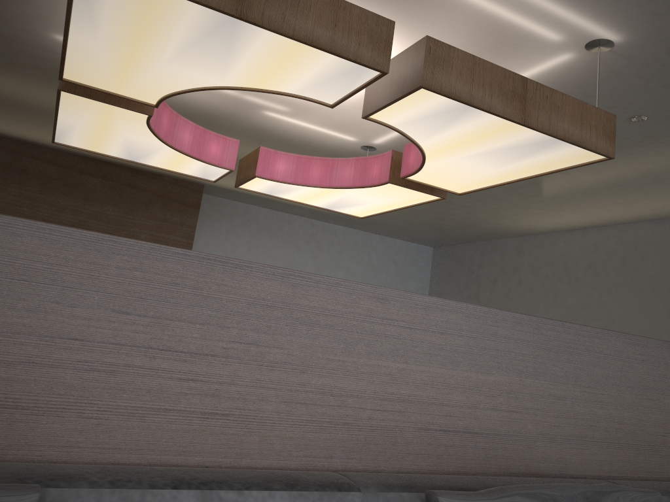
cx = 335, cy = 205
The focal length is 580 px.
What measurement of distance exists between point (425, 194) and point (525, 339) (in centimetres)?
248

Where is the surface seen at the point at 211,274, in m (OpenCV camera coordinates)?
(-0.24, 0.13, 1.12)

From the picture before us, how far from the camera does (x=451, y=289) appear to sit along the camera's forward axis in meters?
8.59

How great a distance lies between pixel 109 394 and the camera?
3.32 ft

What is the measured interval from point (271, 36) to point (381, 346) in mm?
1277

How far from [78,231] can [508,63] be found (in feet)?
9.04

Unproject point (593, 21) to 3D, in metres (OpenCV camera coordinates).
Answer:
(1.23, -0.87, 2.75)

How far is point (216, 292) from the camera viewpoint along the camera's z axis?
1.12 meters

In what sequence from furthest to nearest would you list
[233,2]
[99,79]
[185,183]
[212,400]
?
[185,183], [99,79], [233,2], [212,400]

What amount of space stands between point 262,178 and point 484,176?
1538 millimetres

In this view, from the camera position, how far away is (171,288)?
1.08 metres

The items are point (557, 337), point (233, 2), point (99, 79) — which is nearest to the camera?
point (557, 337)

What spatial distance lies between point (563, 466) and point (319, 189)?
114 inches

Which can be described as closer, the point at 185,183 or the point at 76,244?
the point at 76,244

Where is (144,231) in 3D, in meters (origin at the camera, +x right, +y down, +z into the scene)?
(-2.22, 0.30, 6.75)

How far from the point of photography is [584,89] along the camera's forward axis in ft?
11.2

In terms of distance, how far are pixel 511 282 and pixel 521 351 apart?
6.38 m

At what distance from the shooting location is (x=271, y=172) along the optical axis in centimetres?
407

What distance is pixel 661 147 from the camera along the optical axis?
13.4ft

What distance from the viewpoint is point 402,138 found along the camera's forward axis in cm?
463

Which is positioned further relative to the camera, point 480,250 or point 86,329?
point 480,250

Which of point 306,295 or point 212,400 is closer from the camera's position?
point 212,400

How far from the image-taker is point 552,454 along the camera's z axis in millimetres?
1455
